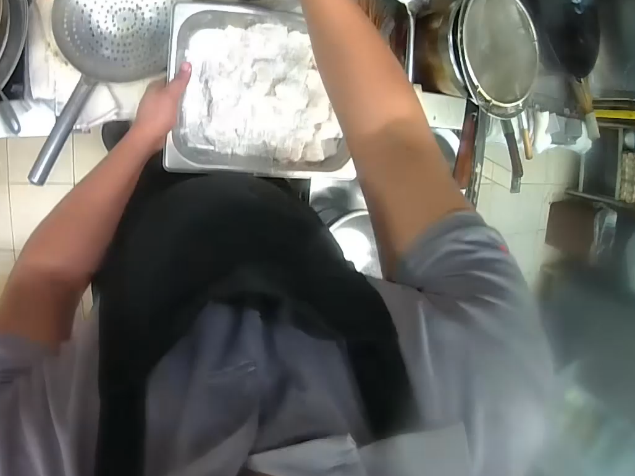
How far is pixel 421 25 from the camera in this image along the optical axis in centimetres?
73.6

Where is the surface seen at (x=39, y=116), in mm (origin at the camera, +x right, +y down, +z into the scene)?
(-533, -232, 565)

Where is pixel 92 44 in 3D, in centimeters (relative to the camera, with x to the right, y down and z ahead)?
(-39.1, -35.2, 53.0)

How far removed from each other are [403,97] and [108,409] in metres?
0.381

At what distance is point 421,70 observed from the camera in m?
0.766

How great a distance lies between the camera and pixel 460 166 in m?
0.641

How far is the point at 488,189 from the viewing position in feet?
6.475

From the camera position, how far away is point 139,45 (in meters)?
0.574

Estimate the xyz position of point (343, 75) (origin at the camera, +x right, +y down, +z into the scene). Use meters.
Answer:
(0.036, -0.174, 0.392)

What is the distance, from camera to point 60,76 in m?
0.518

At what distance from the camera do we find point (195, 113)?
57.0cm

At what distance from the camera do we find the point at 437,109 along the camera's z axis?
83.0 centimetres

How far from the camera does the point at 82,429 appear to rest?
6.59 inches

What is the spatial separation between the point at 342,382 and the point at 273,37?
55.2 cm
